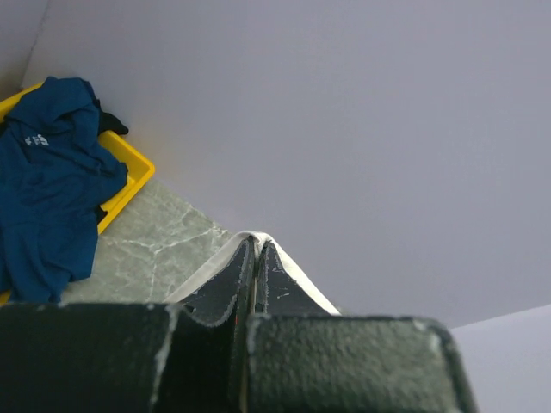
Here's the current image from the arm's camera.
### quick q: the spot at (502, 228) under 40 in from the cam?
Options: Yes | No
Yes

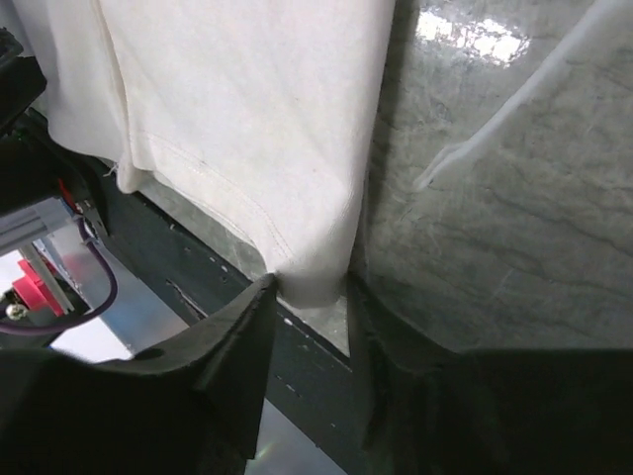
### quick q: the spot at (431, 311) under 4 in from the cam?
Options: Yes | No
No

